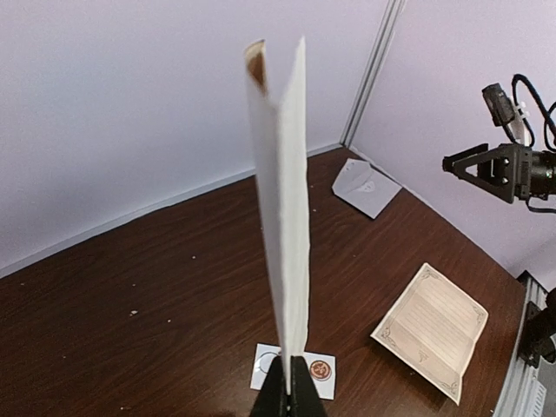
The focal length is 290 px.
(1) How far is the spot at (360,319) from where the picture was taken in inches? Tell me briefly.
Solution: Maybe 17.8 inches.
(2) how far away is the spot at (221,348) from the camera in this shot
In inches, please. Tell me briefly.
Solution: Close to 14.5 inches.
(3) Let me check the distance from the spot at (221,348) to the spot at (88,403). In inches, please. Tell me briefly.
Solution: Roughly 7.9 inches.
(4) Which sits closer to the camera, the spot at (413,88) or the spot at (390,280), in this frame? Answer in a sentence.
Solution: The spot at (390,280) is nearer.
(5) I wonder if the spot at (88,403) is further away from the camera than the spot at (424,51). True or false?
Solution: false
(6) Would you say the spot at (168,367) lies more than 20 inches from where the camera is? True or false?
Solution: false
